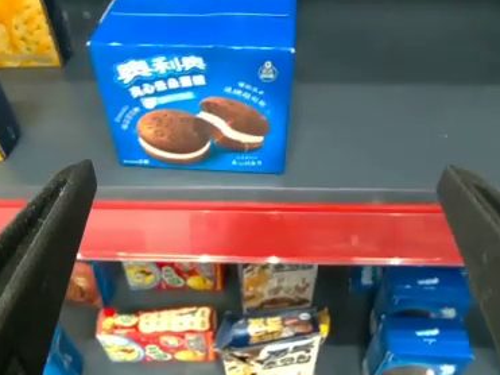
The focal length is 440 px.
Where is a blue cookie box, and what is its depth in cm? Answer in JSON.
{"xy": [194, 39], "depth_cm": 23.2}
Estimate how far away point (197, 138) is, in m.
0.271
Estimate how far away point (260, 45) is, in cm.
22.7
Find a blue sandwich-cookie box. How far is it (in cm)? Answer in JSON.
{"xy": [418, 359], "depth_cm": 49.3}
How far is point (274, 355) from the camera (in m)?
0.485
